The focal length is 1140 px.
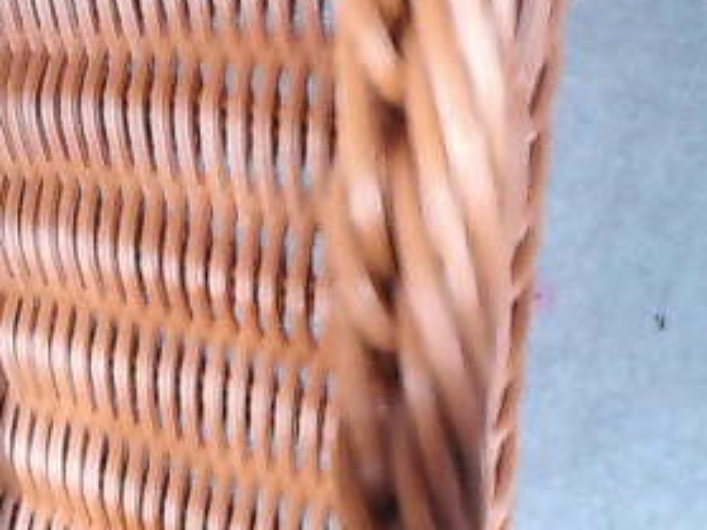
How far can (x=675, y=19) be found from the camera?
34.6 cm

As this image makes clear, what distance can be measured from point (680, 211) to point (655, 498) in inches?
3.44

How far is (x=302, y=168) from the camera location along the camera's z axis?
0.182 m

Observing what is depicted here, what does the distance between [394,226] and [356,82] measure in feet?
0.043

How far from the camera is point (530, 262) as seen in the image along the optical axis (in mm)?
163

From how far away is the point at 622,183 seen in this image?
34.6 centimetres

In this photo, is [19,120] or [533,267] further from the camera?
[19,120]

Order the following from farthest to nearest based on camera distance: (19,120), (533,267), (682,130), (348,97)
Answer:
(682,130), (19,120), (533,267), (348,97)

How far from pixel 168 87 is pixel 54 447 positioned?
0.075 metres

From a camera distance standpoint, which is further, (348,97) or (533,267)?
(533,267)

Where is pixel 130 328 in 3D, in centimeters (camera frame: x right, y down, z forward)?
(-4.0, 1.2, 20.9)

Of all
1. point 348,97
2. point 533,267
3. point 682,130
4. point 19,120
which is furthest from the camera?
point 682,130

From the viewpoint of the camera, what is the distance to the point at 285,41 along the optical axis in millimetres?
185

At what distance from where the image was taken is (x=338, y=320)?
108 millimetres

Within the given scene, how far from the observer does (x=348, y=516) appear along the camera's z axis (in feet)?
0.350

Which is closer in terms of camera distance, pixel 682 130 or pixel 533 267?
pixel 533 267

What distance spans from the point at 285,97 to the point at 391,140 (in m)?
0.085

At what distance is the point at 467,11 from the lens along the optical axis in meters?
0.098

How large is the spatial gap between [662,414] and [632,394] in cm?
1.1

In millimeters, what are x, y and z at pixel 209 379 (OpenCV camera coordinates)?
(-25, 20, 196)

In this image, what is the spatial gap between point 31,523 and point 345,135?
0.507 feet

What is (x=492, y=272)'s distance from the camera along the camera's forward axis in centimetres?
10.1

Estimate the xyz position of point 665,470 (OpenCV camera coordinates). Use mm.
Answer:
(95, 62, 340)
